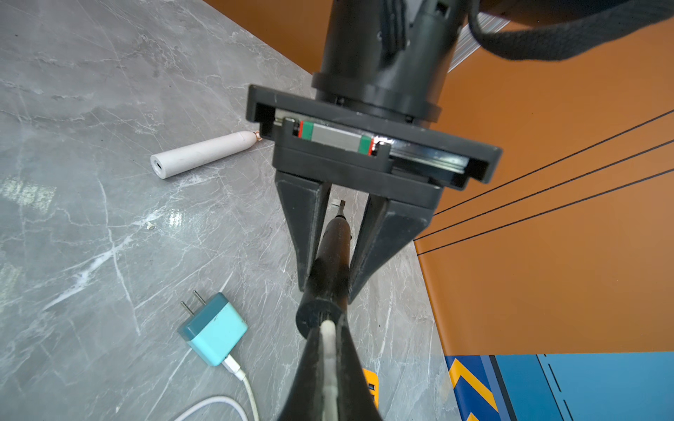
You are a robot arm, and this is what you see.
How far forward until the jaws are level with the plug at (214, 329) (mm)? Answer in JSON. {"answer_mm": 79}
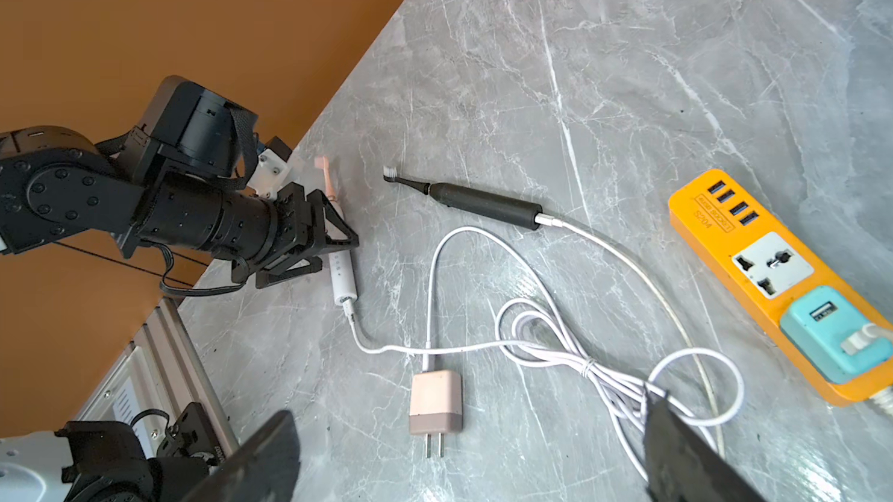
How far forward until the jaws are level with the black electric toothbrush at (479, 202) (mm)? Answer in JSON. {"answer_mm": 313}
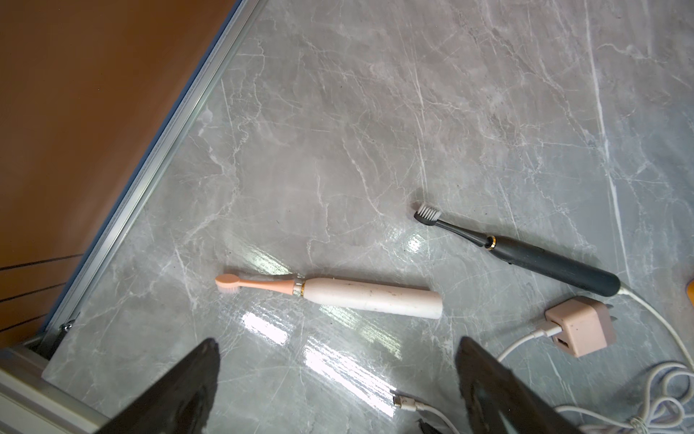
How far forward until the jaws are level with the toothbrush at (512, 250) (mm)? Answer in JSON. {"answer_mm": 136}
